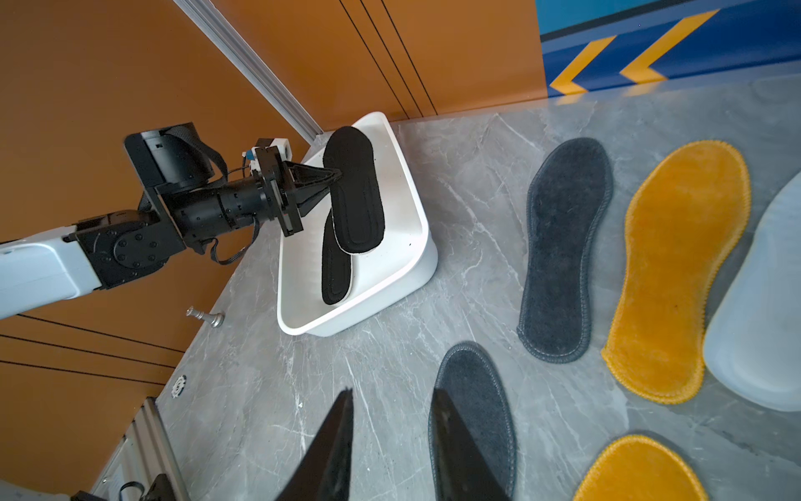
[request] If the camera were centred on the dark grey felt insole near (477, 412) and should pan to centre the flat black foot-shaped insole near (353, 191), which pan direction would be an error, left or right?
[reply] Right
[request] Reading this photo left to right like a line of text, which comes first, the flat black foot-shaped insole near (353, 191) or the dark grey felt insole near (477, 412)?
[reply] The flat black foot-shaped insole
